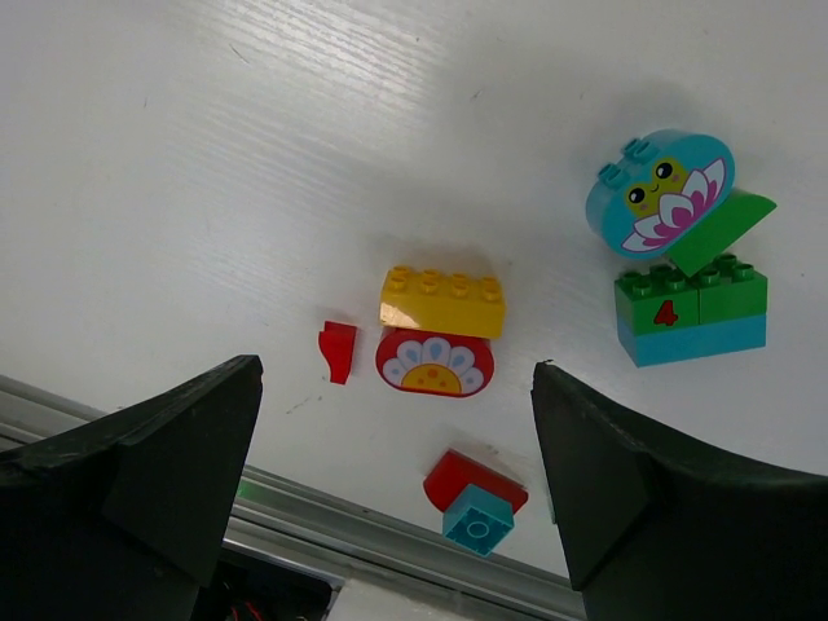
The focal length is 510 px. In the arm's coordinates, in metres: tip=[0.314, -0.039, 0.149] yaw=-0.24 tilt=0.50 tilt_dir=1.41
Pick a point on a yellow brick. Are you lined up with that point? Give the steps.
Yellow brick: at (427, 300)
Spot straight below the gripper: (415, 251)
Error right in the picture ≈ 0.009 m
Error up in the picture ≈ -0.018 m
Picture right, in the arm's axes = (cos(yaw), sin(yaw)) = (cos(-0.24), sin(-0.24)) = (0.971, -0.238)
Picture up, in the arm's axes = (-sin(yaw), cos(yaw)) = (0.238, 0.971)
Move = error right * picture right + error up * picture up = 0.009 * (0.971, -0.238) + (-0.018) * (0.238, 0.971) = (0.004, -0.020) m
New position = tip + move = (0.314, -0.039) + (0.004, -0.020) = (0.318, -0.059) m
Length of the move = sqrt(0.004^2 + (-0.020)^2) = 0.02040 m
Lined up (within 0.02 m)? 0.02040 >= 0.02, so no
